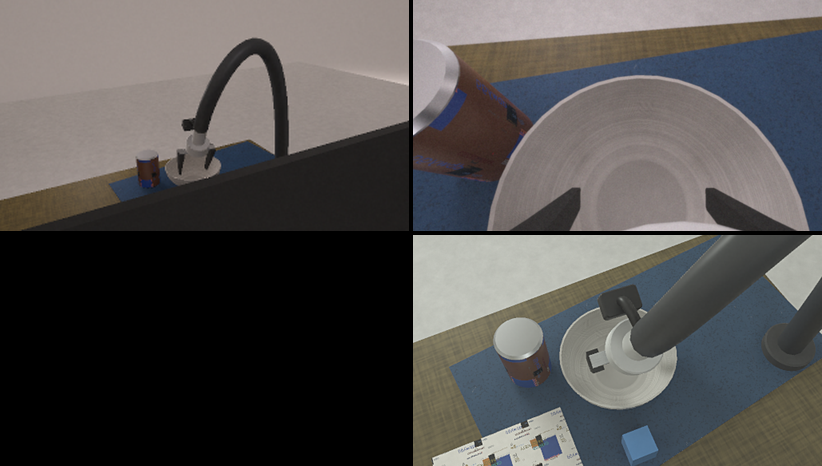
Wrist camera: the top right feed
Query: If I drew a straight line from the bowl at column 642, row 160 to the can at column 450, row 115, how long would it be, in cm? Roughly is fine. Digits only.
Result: 14
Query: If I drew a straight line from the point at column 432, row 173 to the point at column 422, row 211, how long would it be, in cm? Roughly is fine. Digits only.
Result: 3
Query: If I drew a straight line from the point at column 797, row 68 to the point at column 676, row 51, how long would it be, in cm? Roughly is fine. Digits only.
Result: 14
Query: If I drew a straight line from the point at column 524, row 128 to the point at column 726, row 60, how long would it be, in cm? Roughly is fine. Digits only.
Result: 23
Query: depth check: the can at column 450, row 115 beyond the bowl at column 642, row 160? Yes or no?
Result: No
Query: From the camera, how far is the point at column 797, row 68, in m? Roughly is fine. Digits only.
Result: 0.23
